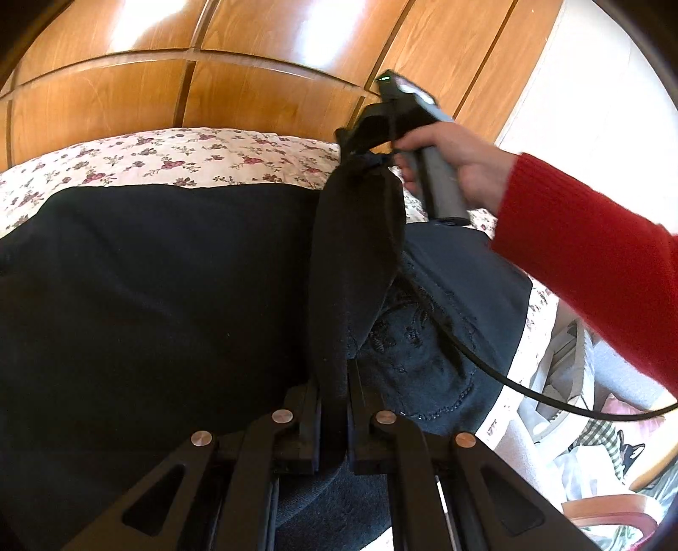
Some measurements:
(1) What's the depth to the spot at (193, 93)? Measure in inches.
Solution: 12.2 in
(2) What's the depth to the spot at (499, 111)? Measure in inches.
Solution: 27.3 in
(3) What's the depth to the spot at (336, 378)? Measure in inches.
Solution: 3.8 in
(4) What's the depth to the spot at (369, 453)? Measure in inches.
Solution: 2.4 in
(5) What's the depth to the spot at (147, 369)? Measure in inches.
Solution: 3.8 in
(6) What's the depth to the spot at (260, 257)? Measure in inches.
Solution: 6.4 in
